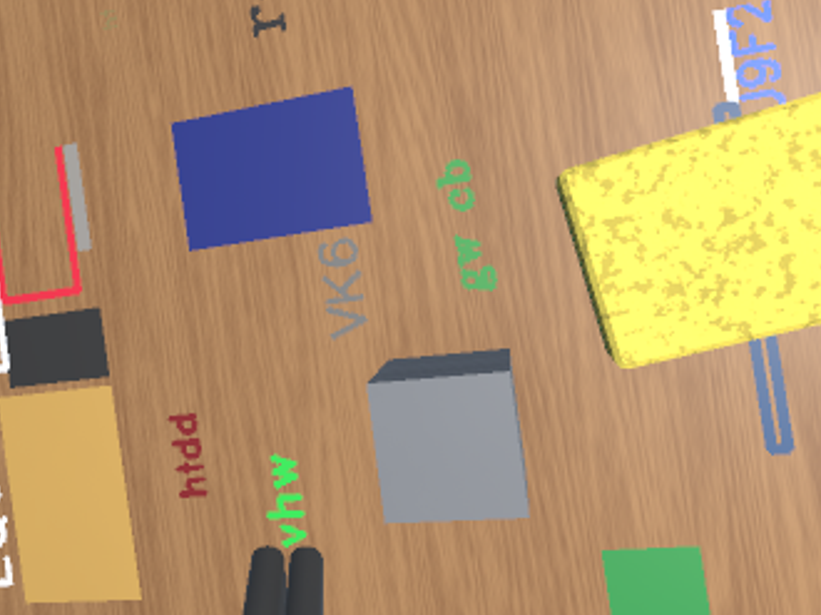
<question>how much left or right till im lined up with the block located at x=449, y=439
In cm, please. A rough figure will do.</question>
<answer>4 cm right</answer>
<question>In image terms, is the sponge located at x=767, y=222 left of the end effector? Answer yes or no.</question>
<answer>No</answer>
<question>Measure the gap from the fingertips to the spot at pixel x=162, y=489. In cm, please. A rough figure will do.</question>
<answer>About 19 cm</answer>
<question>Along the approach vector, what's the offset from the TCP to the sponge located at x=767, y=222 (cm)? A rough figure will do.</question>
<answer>About 11 cm</answer>
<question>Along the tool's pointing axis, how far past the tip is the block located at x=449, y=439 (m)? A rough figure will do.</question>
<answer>About 0.09 m</answer>
